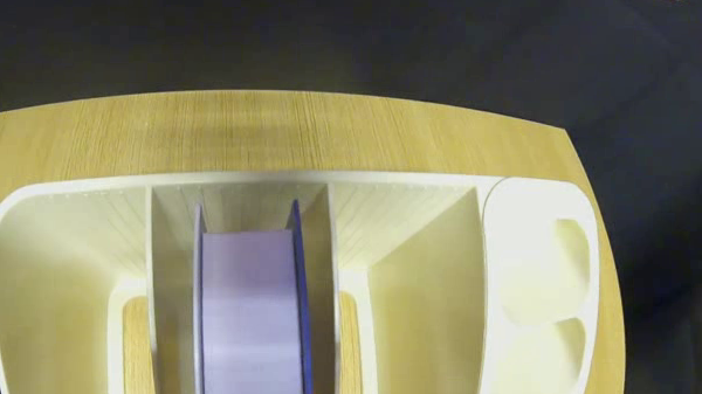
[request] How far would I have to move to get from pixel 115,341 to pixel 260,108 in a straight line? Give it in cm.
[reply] The distance is about 31.7 centimetres.
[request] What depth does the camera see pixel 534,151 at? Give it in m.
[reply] Depth: 0.502 metres.
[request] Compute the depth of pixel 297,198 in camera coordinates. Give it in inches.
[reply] Depth: 6.8 inches.
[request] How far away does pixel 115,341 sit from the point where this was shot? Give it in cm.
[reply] Looks like 25.2 centimetres.
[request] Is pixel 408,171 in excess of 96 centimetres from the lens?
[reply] No.
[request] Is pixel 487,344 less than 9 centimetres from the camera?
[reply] No.
